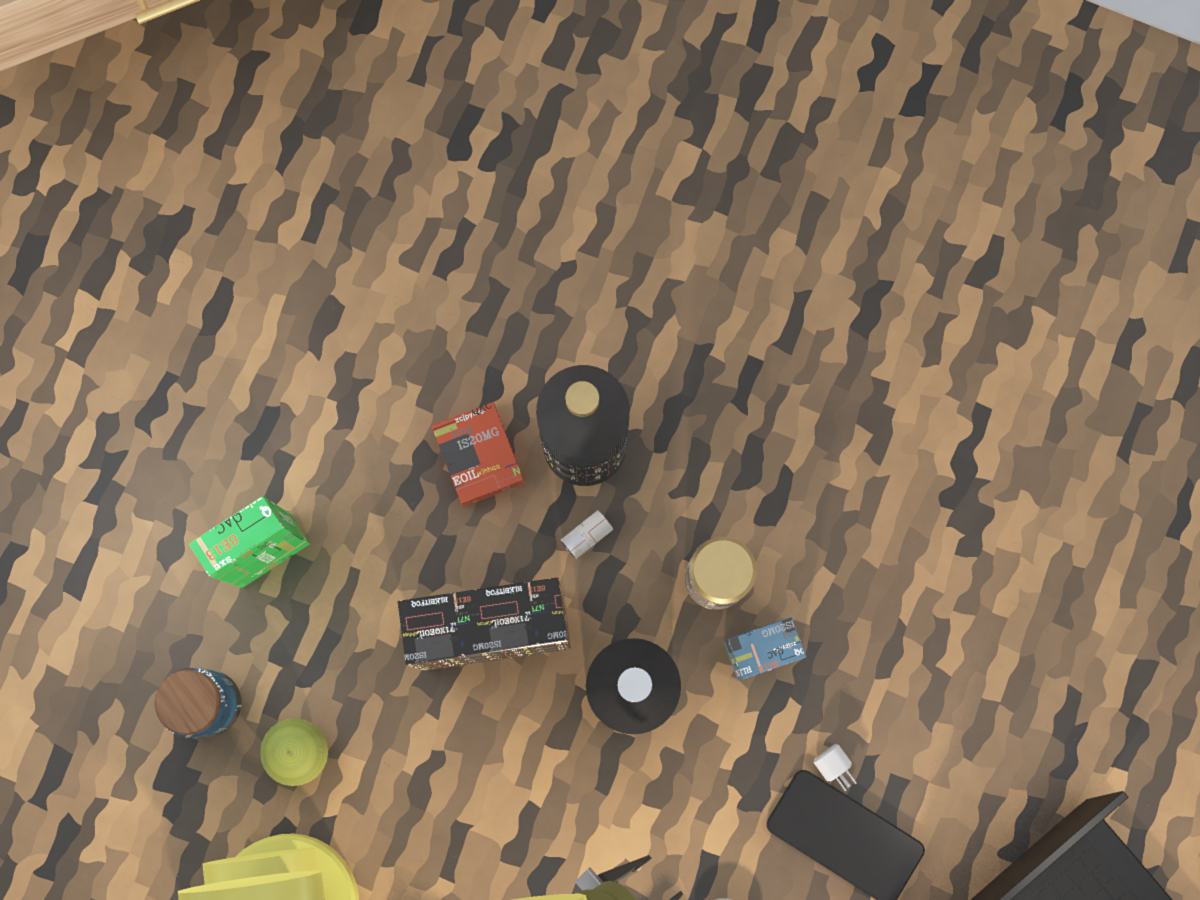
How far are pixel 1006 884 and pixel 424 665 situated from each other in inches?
23.39

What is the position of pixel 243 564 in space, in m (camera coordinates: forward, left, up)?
(1.953, 0.350, -0.112)

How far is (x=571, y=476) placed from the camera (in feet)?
6.628

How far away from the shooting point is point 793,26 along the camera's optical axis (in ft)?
7.074

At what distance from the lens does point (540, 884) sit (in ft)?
6.676

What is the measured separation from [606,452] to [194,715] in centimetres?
48.3

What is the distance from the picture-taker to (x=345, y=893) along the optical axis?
1.999 metres

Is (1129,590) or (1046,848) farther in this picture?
(1129,590)

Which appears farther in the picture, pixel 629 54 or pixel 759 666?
pixel 629 54

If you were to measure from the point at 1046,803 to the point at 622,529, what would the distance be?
51.9 cm

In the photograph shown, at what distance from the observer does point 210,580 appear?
2.076 metres

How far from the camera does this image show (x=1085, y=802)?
201.4 cm

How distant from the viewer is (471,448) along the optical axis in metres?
2.066

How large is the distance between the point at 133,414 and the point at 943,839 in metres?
0.953

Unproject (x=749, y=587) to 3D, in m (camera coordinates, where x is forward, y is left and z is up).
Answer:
(1.955, -0.147, -0.135)

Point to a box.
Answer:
(484,624)

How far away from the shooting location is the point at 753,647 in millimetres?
1996
